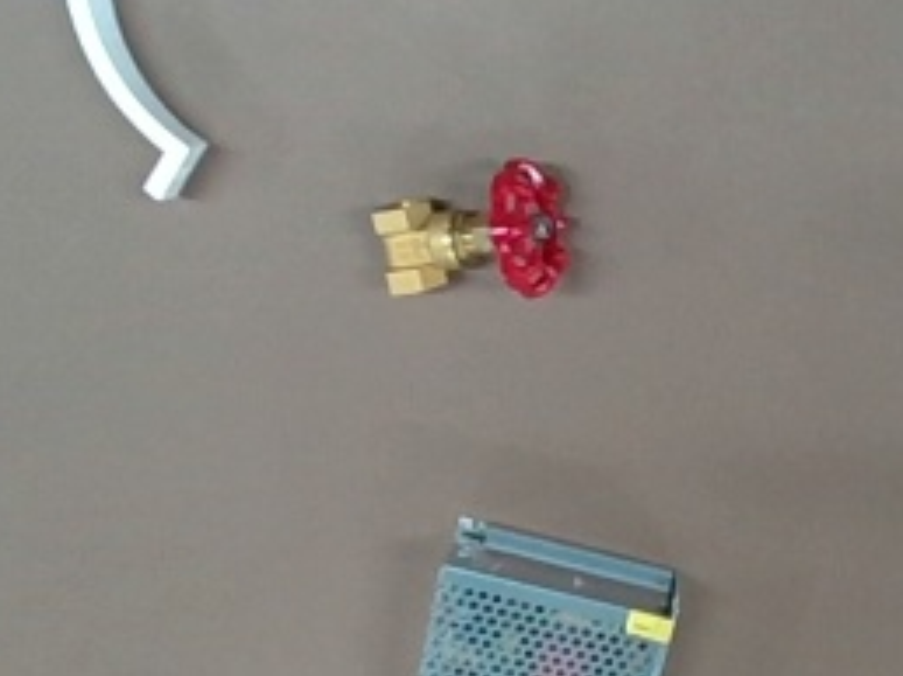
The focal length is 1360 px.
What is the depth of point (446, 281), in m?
0.537
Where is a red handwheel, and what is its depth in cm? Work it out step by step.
Pixel: (526, 222)
Endpoints: (528, 162), (528, 295)
Size in pixels = 295 − 162 = 133 px
True size ≈ 5.0 cm
Distance = focal length × true size / size in pixels = 1360 × 5.0 / 133 = 51.1 cm
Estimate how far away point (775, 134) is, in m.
0.524
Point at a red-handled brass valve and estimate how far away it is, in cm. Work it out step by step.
Pixel: (435, 239)
Endpoints: (385, 260), (565, 218)
Size in pixels = √((565 − 385)² + (260 − 218)²) = 185 px
True size ≈ 7.3 cm
Distance = focal length × true size / size in pixels = 1360 × 7.3 / 185 = 53.7 cm
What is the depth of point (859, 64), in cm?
51.3
